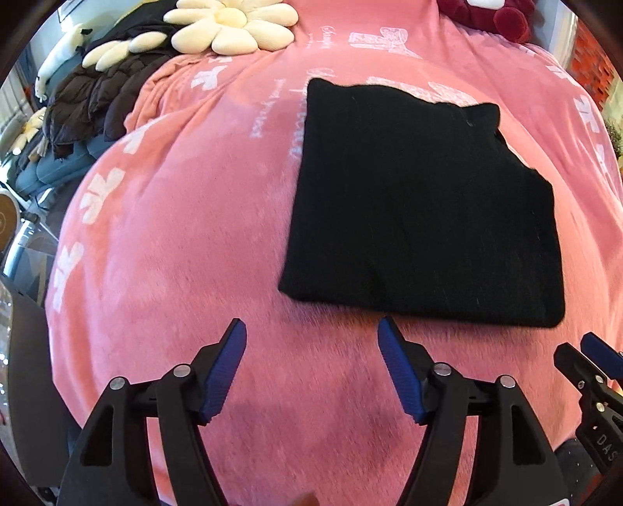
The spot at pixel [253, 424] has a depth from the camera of 11.3 cm.
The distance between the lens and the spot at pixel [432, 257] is 11.9 cm.
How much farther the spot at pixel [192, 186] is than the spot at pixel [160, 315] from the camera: 5.0 cm.
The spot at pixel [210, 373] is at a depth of 7.2 cm.
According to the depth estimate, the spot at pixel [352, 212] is 13.0 cm from the camera.
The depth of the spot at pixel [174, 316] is 14.8 cm.
